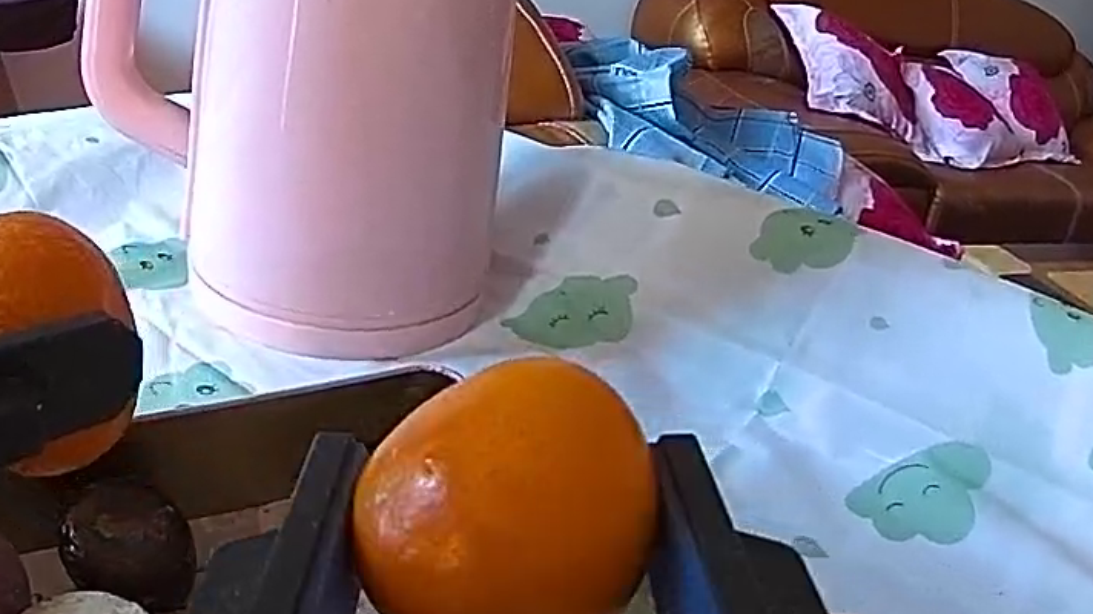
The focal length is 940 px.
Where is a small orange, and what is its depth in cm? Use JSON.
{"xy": [507, 507], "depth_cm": 9.5}
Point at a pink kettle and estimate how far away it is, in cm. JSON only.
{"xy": [336, 140], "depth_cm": 35.4}
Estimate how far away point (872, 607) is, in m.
0.275
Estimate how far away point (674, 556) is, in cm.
9.5
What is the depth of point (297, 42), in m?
0.344
